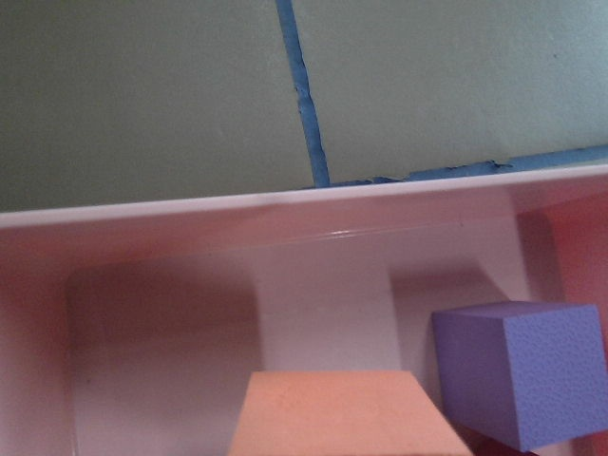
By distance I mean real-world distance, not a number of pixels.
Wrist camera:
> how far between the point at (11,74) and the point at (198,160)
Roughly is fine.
10 centimetres
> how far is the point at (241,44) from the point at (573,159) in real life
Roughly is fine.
25 centimetres
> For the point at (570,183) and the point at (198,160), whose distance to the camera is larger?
the point at (198,160)
